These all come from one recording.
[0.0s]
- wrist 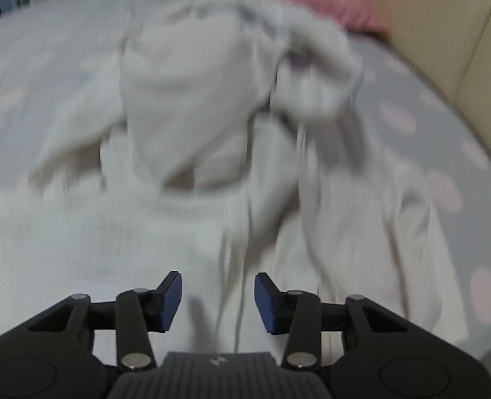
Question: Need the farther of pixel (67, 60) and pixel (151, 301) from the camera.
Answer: pixel (67, 60)

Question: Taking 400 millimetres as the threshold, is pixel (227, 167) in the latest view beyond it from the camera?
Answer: no

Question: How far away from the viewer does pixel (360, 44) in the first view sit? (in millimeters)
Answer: around 635 millimetres

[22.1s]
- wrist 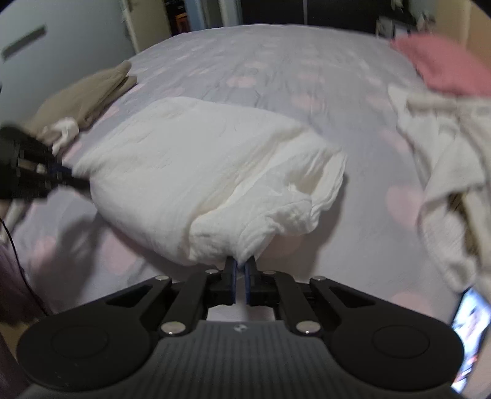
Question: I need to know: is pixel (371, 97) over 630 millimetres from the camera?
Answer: no

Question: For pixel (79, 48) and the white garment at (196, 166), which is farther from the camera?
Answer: pixel (79, 48)

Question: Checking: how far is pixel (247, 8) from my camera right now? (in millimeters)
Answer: around 1706 millimetres

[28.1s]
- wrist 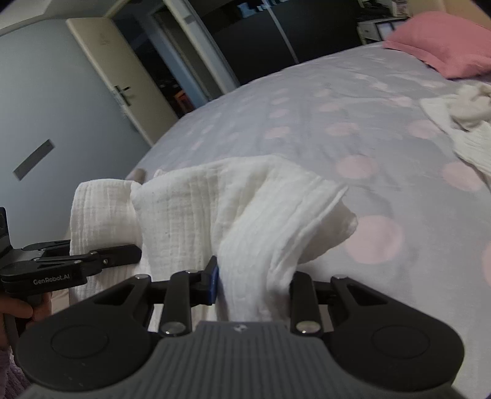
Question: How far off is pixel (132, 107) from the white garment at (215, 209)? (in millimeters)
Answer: around 2227 millimetres

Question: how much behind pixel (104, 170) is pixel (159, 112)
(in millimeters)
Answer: around 565 millimetres

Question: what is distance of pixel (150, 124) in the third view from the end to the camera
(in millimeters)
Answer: around 221 millimetres

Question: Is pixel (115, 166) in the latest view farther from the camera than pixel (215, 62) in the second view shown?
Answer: yes

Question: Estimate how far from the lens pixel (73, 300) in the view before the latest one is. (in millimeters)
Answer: around 213 millimetres

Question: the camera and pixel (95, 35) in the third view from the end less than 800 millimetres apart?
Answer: yes

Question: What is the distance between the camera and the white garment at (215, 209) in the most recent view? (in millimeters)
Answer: around 142 millimetres

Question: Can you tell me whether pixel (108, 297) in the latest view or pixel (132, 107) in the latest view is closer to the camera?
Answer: pixel (108, 297) in the latest view

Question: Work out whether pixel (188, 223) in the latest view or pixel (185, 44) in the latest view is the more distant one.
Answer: pixel (185, 44) in the latest view

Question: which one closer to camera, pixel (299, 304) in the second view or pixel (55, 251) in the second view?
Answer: pixel (299, 304) in the second view

